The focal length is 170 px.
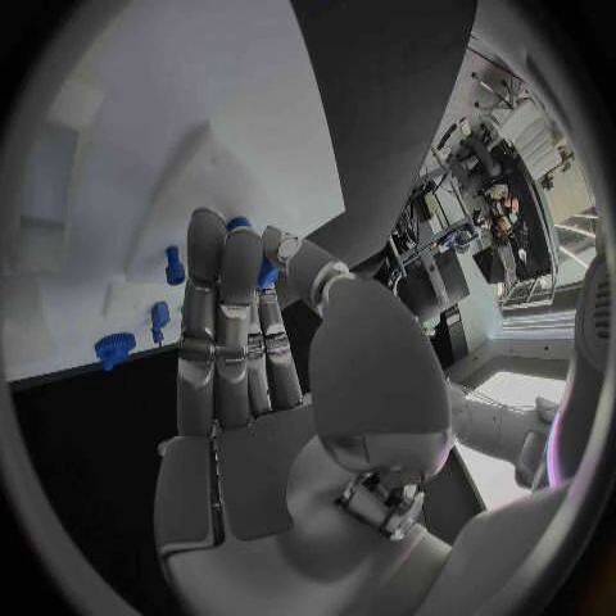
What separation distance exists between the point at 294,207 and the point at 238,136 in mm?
80

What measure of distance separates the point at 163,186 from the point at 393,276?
143.6 centimetres

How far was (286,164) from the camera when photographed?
97mm

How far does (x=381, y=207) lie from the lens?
23.1cm

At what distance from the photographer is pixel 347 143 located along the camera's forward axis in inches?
4.03

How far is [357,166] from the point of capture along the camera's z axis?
13.0 centimetres

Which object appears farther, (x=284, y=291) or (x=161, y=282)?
(x=284, y=291)

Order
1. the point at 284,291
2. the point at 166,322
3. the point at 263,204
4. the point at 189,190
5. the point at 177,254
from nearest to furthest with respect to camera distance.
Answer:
the point at 189,190 → the point at 177,254 → the point at 263,204 → the point at 166,322 → the point at 284,291

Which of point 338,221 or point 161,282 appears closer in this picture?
point 161,282

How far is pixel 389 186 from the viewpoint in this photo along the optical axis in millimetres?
184

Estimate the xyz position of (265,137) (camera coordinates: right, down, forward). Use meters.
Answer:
(-0.020, -0.073, 0.073)

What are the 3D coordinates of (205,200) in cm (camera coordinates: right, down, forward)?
(-5.9, -5.2, 8.6)

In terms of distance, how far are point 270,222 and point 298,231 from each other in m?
0.05

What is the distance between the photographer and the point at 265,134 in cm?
7.2

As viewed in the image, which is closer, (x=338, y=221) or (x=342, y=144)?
(x=342, y=144)

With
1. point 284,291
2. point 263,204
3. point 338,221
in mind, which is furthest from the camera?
point 284,291

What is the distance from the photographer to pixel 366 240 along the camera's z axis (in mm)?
357

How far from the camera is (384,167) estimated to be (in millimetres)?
144

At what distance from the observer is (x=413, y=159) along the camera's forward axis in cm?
14.5

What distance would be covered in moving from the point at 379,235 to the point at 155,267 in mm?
404

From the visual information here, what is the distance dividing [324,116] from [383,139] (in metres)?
0.07

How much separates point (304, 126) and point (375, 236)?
0.33m

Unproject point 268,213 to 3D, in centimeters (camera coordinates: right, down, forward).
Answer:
(-2.8, -6.2, 13.2)
